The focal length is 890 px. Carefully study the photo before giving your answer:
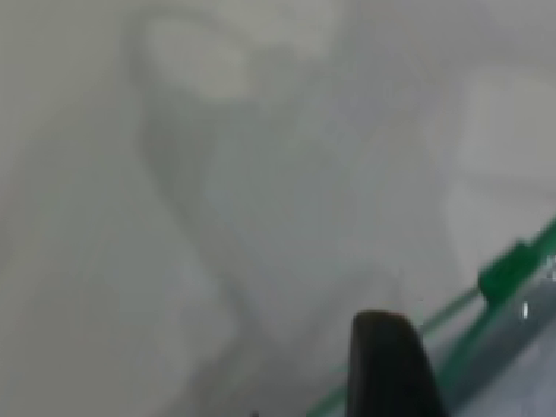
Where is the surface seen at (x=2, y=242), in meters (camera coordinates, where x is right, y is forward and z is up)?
(-0.085, 0.272, -0.010)

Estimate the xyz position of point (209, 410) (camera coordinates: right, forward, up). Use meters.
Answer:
(-0.021, 0.280, -0.063)

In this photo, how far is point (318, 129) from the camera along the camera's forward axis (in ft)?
1.13

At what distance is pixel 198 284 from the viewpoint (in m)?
0.29

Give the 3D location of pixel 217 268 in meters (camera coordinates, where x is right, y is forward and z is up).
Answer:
(-0.020, 0.301, -0.020)

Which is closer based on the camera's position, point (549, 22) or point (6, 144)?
point (6, 144)

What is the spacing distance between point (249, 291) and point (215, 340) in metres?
0.02

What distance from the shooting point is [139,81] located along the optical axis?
31.6cm

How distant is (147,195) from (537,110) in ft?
0.63

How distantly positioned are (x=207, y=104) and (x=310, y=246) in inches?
2.52

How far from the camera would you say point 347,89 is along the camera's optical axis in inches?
14.13

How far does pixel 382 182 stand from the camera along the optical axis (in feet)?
1.14

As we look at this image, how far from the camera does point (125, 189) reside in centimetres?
29.7

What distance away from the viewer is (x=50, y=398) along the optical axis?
259 mm

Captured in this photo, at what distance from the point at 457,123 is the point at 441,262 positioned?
0.222ft

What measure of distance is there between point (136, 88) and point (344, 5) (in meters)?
0.11

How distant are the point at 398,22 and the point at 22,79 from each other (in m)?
0.17

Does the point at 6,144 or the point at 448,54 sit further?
the point at 448,54

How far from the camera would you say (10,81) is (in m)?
0.29

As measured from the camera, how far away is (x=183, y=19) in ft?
1.10
